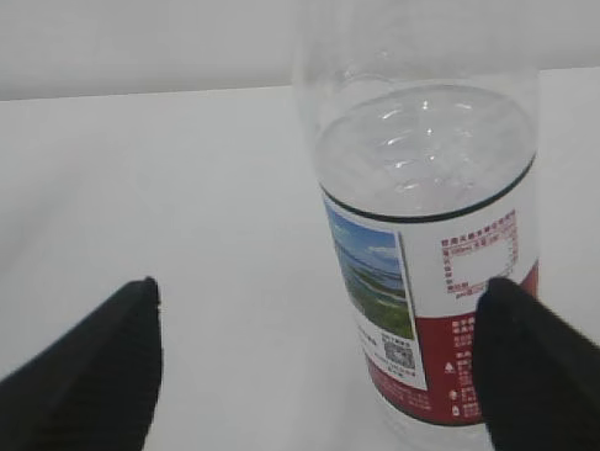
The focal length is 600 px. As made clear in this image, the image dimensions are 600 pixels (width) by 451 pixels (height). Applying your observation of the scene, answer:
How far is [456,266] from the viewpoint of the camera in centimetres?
15.3

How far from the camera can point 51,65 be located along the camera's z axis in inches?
21.13

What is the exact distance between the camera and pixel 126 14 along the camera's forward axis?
480 mm

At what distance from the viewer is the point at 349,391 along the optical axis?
25.9 cm

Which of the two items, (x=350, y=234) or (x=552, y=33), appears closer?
(x=350, y=234)

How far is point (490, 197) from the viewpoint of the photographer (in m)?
0.145

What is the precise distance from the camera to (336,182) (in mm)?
162

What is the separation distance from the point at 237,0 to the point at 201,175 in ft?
0.471

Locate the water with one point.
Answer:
(425, 166)

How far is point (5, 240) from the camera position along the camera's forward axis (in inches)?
15.69

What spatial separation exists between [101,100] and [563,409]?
1.656 ft

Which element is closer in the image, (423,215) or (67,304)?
(423,215)

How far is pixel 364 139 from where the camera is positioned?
0.166m

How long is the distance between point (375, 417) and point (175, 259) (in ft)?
0.499

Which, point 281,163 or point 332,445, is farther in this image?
point 281,163

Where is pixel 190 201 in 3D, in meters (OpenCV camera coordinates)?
(-0.070, -0.015, 0.386)

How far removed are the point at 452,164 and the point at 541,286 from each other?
0.139m

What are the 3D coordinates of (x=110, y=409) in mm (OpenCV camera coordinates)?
(-28, 27, 93)
